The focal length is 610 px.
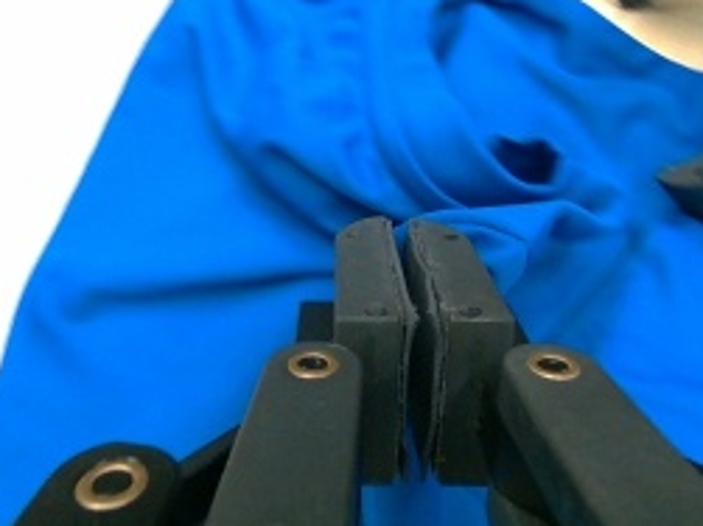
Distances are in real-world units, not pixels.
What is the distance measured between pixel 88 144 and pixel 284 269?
8.2cm

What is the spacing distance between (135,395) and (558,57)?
0.550 ft

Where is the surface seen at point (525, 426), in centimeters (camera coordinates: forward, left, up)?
(6.7, -1.9, -1.8)

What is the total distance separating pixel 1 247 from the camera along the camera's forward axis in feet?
0.579

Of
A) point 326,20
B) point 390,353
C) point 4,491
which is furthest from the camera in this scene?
point 326,20

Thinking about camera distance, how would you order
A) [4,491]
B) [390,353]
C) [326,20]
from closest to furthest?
1. [390,353]
2. [4,491]
3. [326,20]

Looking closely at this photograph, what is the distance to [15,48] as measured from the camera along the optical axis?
0.217 metres

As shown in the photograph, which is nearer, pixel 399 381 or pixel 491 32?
pixel 399 381

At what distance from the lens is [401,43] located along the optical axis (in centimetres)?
18.8

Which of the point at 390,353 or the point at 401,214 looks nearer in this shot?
the point at 390,353

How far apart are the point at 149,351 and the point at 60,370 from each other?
0.076ft

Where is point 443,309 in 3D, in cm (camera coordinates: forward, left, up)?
(8.3, -1.2, -0.6)

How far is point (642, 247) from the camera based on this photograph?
16.6 cm

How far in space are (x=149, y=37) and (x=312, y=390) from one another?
7.00 inches

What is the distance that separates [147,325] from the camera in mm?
164

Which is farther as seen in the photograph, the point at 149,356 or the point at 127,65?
the point at 127,65

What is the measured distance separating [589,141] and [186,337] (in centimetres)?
13.3

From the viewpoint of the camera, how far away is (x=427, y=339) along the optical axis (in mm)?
86

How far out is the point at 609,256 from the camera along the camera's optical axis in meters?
0.156

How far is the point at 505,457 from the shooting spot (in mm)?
77

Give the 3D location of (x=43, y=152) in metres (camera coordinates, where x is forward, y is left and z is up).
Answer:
(0.194, 0.100, 0.036)

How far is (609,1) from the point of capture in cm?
22.6

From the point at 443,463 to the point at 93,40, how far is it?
0.669ft
